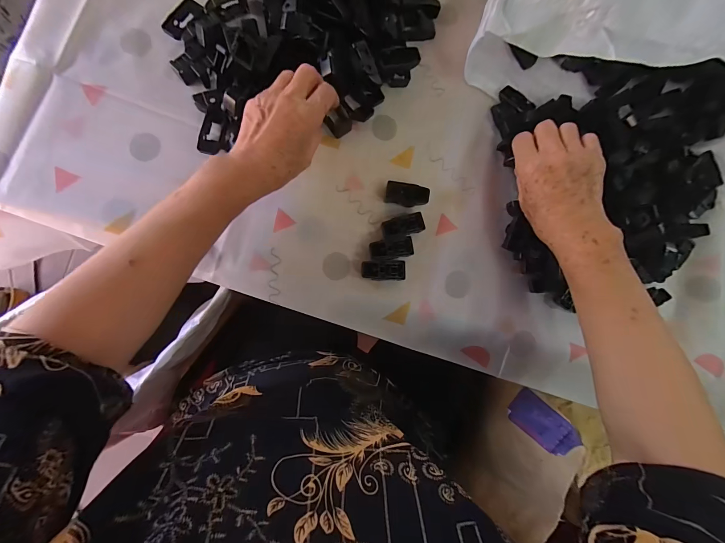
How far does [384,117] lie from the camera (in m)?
0.387

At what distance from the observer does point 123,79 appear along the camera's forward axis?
0.354 metres

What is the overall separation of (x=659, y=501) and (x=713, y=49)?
15.35 inches

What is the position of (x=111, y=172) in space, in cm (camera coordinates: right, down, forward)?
(-27.4, -10.9, 34.3)

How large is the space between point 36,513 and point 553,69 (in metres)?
0.638

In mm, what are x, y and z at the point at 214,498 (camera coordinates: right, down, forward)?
(-97, 150, 208)

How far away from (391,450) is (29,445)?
24.9cm

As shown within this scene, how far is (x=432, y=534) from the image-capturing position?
0.228 metres

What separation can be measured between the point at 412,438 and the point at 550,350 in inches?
7.91

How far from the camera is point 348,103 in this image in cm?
38.1

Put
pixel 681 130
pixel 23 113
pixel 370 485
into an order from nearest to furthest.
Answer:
pixel 370 485 < pixel 23 113 < pixel 681 130

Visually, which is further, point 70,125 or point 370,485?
point 70,125

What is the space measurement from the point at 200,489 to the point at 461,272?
0.316 m

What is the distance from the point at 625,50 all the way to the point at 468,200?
20.6 centimetres

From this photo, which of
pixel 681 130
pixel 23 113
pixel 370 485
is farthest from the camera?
pixel 681 130

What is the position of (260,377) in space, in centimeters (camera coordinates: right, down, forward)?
(-12.4, 12.7, 38.1)

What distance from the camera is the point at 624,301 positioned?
268 mm

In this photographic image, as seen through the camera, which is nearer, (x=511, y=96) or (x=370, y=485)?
(x=370, y=485)

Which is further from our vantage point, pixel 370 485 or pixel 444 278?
pixel 444 278

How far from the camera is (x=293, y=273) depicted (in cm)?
36.6

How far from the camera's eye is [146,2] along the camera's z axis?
35.8 centimetres

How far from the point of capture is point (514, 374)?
0.388m

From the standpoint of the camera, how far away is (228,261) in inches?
13.86
